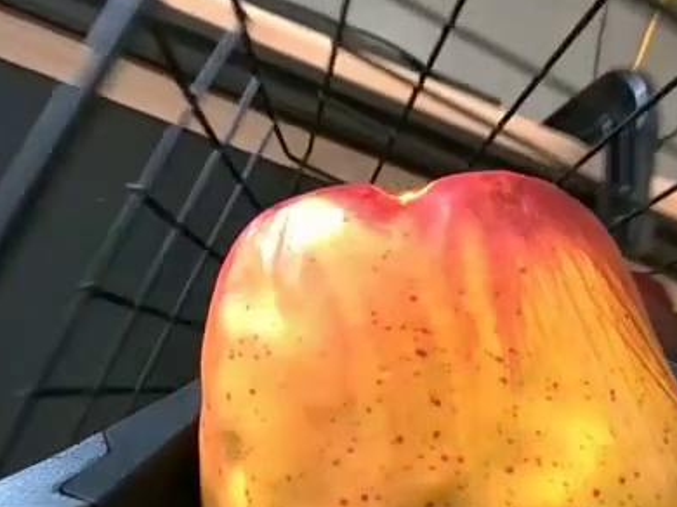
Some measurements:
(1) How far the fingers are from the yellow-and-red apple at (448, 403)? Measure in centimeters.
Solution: 4.6
